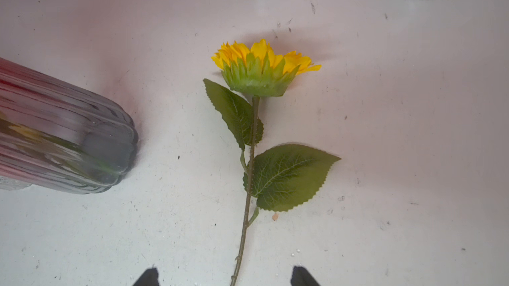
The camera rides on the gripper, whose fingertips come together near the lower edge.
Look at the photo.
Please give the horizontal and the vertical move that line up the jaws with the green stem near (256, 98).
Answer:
Right: 27 millimeters, up: 35 millimeters.
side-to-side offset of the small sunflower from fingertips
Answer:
Right: 26 millimeters.
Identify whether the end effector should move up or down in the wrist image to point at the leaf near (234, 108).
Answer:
Up.
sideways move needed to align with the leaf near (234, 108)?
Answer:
Right: 6 millimeters.
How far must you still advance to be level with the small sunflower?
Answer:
Approximately 139 millimeters.
